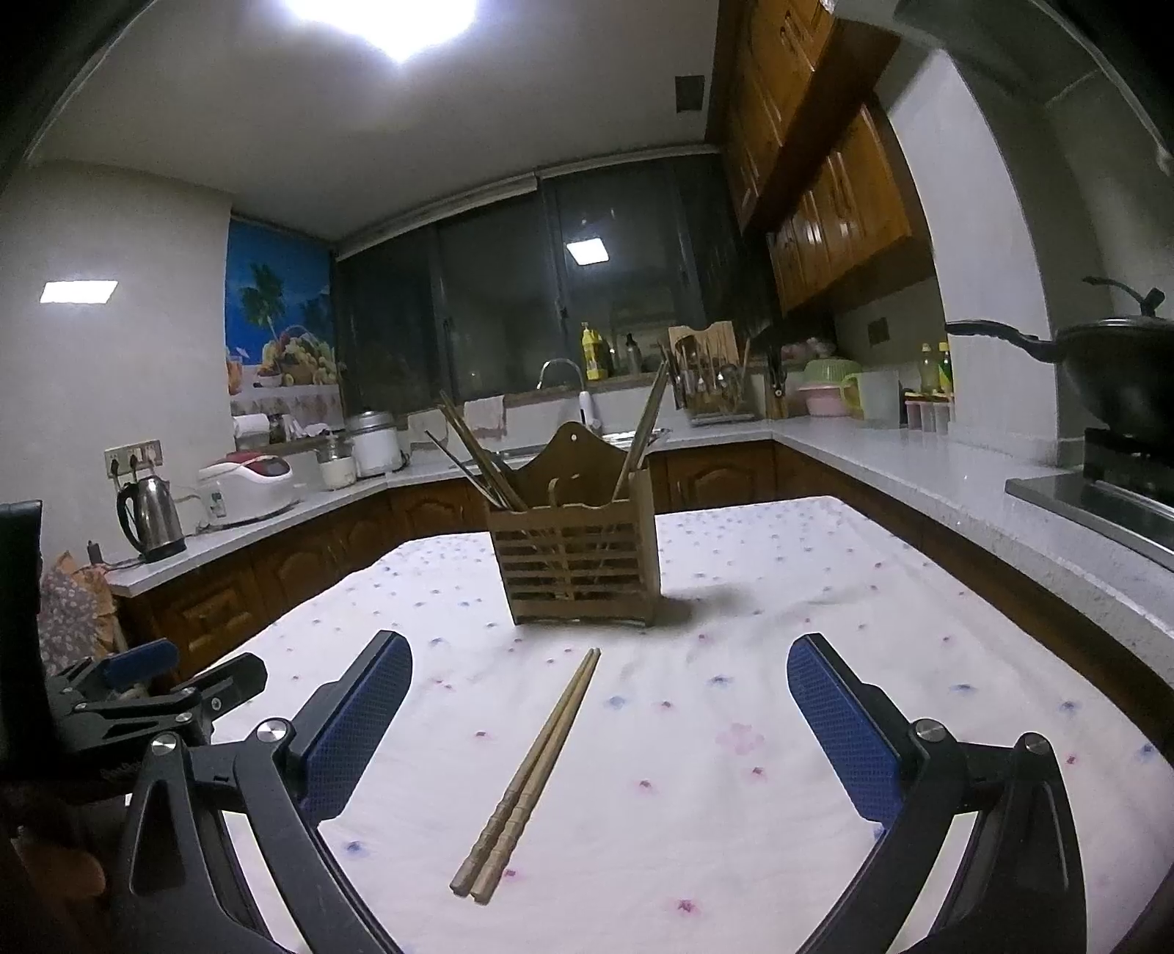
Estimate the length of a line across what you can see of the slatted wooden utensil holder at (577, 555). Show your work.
True span ≈ 18.9 cm
Opposite edges: (562, 425), (579, 619)
Span in the image = √((579 - 562)² + (619 - 425)²) = 195 px
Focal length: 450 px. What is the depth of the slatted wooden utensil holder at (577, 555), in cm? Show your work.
Distance = focal length · true span / span in the image = 450 · 18.9 / 195 = 43.6 cm
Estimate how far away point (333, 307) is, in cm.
215.2
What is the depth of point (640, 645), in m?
0.361
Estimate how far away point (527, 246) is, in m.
2.028
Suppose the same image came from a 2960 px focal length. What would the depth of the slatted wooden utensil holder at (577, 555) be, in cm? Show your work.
Distance = focal length · true span / span in the image = 2960 · 18.9 / 195 = 286.9 cm
